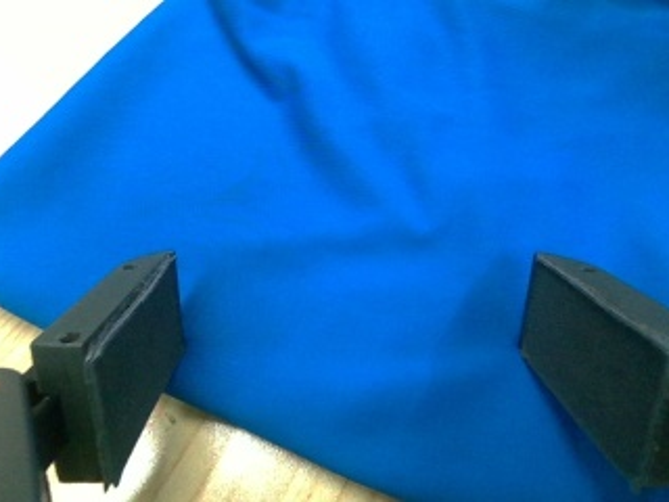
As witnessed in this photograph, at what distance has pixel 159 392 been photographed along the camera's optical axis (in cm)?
8.0

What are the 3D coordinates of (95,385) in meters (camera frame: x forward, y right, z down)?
(0.060, -0.032, 0.018)

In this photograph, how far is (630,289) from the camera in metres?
0.08

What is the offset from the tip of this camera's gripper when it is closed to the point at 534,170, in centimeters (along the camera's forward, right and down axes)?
(1.1, 5.0, -2.9)

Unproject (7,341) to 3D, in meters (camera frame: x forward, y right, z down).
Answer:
(0.099, -0.075, 0.021)

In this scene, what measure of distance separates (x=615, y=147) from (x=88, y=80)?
15.2 cm

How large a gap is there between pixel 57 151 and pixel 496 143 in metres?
0.12

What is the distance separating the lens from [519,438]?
89 millimetres

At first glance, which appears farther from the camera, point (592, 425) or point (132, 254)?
point (132, 254)

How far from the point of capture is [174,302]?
86 millimetres

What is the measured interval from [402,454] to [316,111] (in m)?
0.09

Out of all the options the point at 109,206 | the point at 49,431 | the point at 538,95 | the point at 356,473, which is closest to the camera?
the point at 49,431

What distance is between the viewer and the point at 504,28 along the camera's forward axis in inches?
6.29

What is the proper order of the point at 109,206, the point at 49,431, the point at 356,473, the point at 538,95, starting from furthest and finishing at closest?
1. the point at 538,95
2. the point at 109,206
3. the point at 356,473
4. the point at 49,431

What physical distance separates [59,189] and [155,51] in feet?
0.19

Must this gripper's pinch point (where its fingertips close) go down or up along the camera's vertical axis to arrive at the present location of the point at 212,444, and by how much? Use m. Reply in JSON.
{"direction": "down", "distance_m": 0.034}

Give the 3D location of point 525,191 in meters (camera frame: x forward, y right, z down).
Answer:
(0.120, 0.049, -0.015)

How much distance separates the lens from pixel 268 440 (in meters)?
0.09

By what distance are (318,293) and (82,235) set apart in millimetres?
56

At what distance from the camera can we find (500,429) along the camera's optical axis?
89 millimetres

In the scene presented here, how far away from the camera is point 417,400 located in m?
0.09

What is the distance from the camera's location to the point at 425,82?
0.462 ft

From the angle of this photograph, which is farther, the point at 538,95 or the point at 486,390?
the point at 538,95

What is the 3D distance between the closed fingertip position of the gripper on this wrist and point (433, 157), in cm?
4.0

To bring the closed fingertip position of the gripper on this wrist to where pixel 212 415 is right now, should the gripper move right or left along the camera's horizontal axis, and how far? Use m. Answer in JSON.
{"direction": "left", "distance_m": 0.029}

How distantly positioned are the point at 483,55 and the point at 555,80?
0.078 feet

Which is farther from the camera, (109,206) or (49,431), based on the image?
(109,206)
